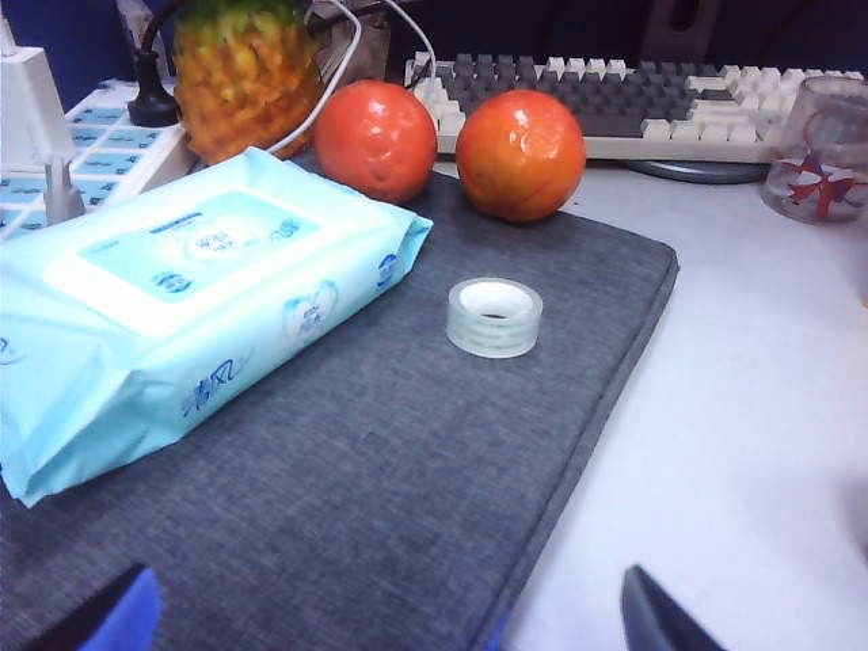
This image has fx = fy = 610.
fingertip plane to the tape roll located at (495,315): 195 mm
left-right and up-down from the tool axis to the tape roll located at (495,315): 31 mm to the right, 58 mm down
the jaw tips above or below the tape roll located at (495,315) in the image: below
